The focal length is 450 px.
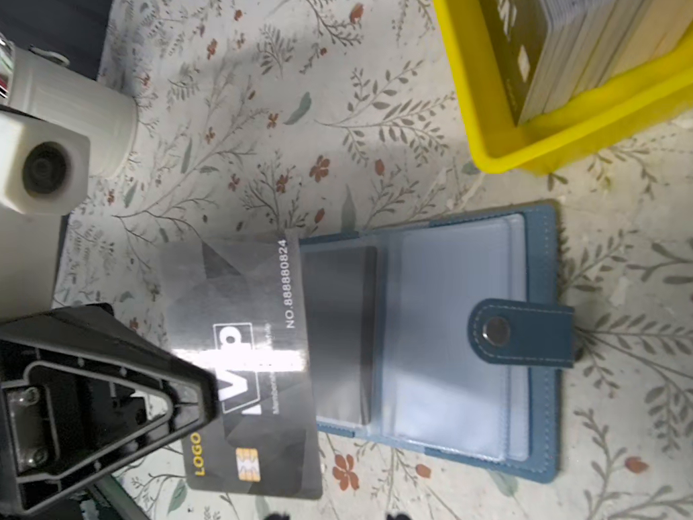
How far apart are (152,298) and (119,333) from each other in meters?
0.253

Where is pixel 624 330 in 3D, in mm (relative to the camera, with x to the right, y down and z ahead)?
(103, 25, 167)

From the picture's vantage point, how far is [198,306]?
0.515 ft

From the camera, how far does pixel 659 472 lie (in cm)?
15.2

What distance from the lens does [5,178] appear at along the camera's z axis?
5.88 inches

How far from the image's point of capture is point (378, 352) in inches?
8.91

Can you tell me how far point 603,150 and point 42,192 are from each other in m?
0.214

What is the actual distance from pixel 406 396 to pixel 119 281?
1.198 feet

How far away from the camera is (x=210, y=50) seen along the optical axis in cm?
40.9

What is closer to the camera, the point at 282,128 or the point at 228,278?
the point at 228,278

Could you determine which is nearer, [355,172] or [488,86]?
[488,86]

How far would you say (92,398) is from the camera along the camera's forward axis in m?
0.162

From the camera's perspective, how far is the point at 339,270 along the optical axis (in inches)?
9.95

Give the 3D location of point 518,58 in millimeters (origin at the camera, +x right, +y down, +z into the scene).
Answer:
(69, -76, 187)

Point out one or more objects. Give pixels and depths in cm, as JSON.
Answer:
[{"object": "small blue leather-like card holder", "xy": [454, 340], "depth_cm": 19.8}, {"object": "yellow plastic tray", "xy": [586, 126], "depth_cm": 15.0}]

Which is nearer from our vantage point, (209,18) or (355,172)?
(355,172)

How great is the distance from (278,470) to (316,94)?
0.227 metres

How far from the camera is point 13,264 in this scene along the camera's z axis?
0.166m
